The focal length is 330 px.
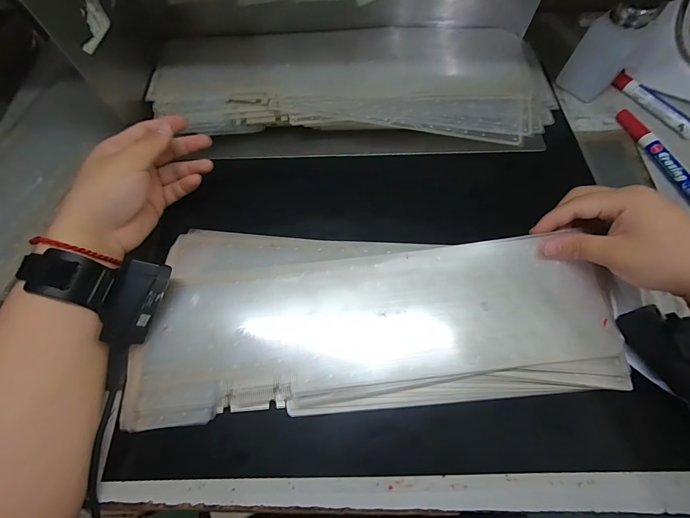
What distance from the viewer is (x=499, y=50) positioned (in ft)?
1.321

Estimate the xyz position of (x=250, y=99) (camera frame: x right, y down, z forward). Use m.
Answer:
(-0.107, -0.182, 0.377)

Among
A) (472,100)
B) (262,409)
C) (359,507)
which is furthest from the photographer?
(472,100)

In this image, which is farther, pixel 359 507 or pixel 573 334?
pixel 573 334

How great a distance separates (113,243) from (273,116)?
210 mm

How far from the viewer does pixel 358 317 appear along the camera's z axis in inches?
11.49

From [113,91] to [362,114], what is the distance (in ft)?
0.843

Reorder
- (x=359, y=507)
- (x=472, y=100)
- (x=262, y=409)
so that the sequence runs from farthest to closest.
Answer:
1. (x=472, y=100)
2. (x=262, y=409)
3. (x=359, y=507)

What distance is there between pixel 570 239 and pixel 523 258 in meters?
0.041

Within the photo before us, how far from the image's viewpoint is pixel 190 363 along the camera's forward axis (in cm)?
28.2

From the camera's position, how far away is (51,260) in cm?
25.7

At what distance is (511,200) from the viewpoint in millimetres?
400

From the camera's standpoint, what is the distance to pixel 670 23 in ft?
1.229

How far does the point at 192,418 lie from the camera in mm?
272

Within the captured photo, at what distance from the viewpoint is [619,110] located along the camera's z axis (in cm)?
41.7

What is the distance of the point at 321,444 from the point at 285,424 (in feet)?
0.109

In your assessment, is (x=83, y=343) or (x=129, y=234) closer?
(x=83, y=343)

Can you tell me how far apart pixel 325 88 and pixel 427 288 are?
25.0 cm

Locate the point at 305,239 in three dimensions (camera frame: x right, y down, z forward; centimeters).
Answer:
(-4.1, -2.1, 34.3)

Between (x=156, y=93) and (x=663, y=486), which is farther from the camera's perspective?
(x=156, y=93)

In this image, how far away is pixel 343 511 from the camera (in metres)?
0.250

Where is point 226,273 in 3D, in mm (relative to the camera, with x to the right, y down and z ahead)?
(-112, 13, 311)
